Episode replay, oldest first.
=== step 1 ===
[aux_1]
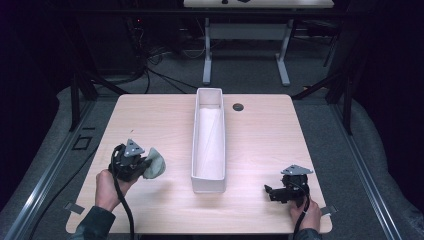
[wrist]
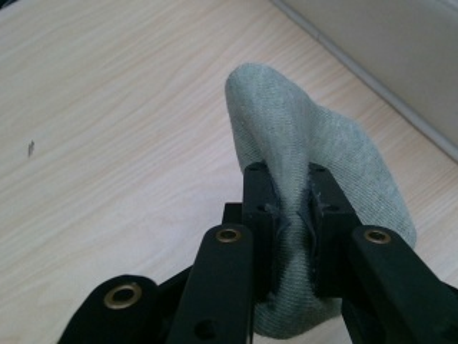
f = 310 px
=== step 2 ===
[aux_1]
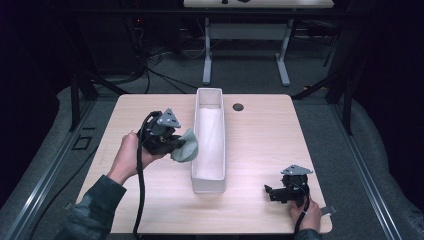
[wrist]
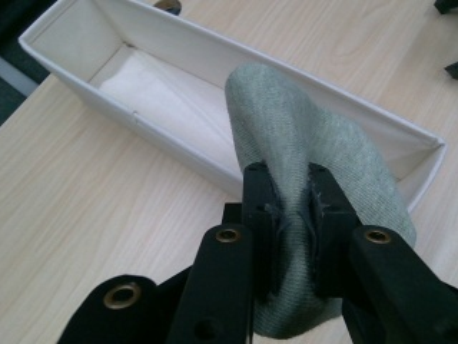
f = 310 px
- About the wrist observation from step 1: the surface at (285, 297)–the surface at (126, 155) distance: 21.7 centimeters
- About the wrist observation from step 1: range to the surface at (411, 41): 17.9 centimeters
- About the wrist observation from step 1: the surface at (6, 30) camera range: 37.3 centimeters
